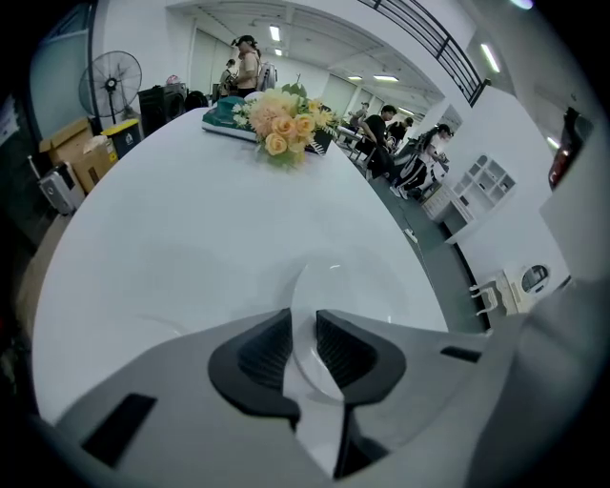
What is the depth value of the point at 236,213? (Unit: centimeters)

Approximately 16.6 centimeters.

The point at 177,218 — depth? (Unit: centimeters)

That's 13.7 centimeters.

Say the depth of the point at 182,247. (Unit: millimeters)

I'd say 123 millimeters.

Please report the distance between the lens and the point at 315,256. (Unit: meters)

The point at 315,256 sits about 0.168 meters away.

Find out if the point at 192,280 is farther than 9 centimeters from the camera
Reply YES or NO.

YES

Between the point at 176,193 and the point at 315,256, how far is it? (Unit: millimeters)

I get 206 millimeters.

